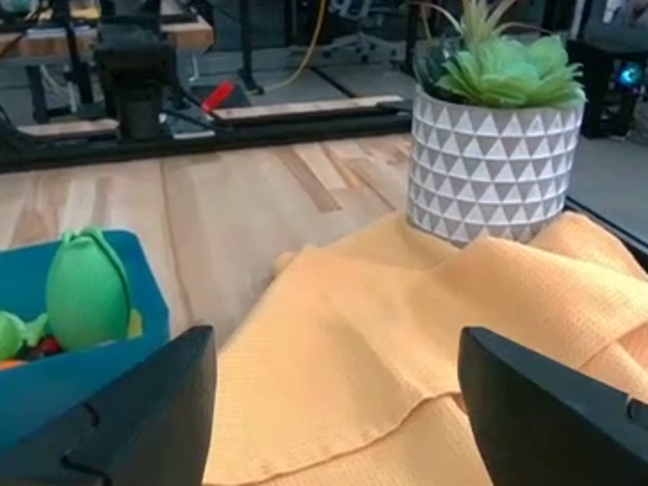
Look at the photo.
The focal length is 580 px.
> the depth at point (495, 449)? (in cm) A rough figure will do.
Approximately 9 cm.
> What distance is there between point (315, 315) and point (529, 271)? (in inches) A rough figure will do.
Estimated: 5 in.
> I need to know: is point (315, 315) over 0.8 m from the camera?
no
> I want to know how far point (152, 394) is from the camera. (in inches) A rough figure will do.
The depth is 3 in.
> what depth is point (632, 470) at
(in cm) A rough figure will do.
Roughly 6 cm.
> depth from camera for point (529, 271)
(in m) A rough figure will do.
The depth is 0.37 m.
